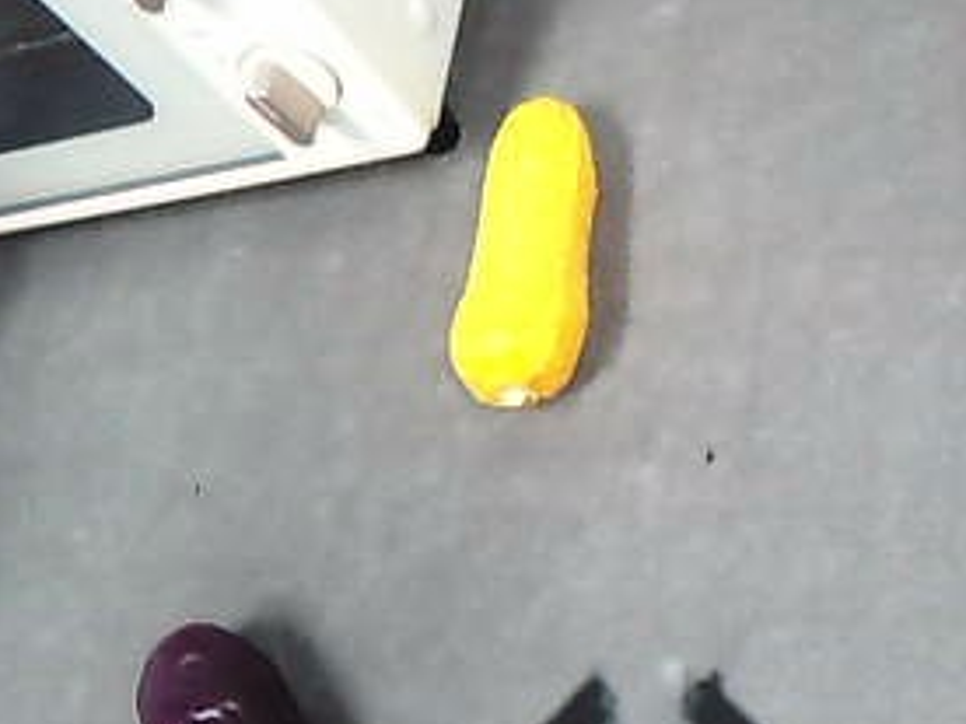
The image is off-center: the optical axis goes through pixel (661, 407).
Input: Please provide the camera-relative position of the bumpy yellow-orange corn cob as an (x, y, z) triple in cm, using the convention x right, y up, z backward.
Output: (-4.8, 5.5, -55.1)
